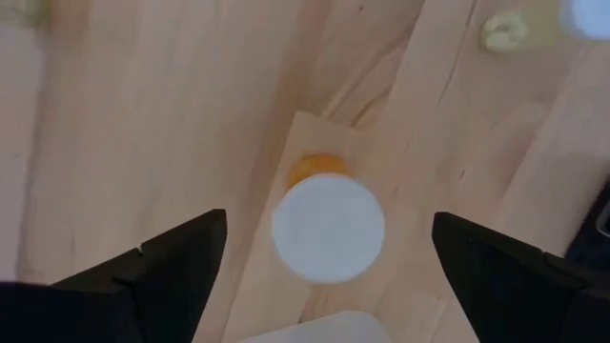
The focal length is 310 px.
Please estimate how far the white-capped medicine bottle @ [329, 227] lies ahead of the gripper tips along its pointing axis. About 11mm.
